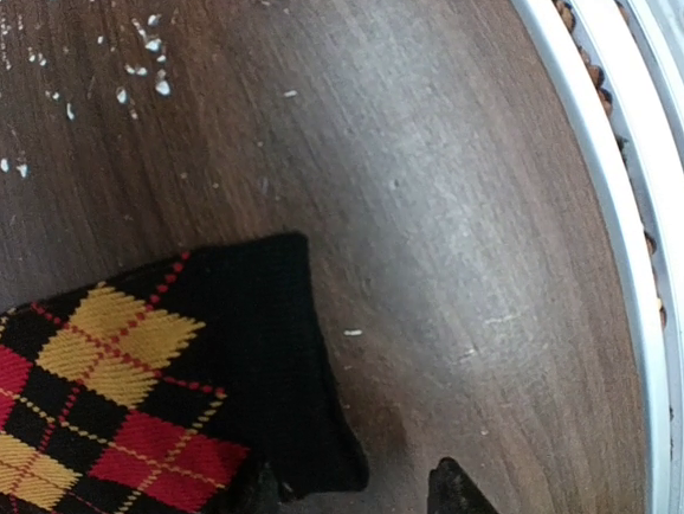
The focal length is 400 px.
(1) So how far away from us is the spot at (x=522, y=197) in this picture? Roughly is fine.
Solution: 10 centimetres
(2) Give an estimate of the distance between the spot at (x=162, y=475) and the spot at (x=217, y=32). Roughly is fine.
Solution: 13 centimetres
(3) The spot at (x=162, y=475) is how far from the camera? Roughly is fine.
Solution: 10 centimetres
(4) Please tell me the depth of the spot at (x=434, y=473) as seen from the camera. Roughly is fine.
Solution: 8 centimetres
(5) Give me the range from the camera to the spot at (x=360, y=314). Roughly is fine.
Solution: 10 centimetres
